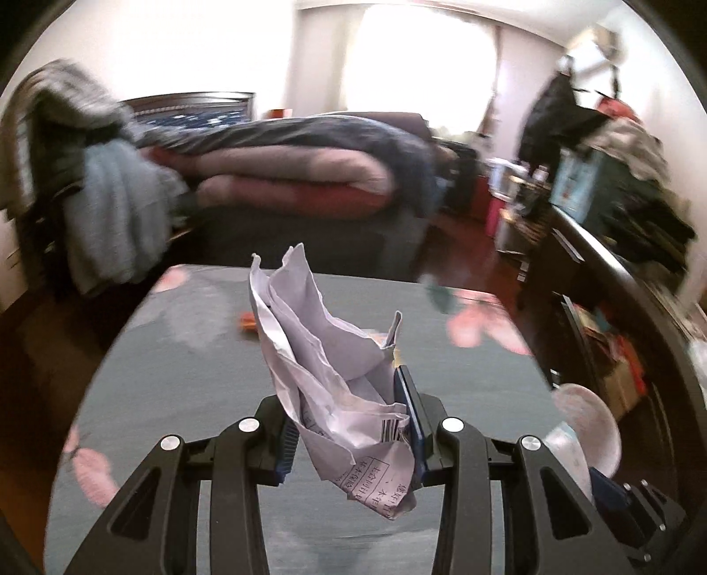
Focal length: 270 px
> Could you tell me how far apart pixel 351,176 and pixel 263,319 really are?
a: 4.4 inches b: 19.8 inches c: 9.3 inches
b
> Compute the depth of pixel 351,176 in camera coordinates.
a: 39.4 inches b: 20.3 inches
b
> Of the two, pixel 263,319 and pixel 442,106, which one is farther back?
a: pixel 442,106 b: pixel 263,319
a
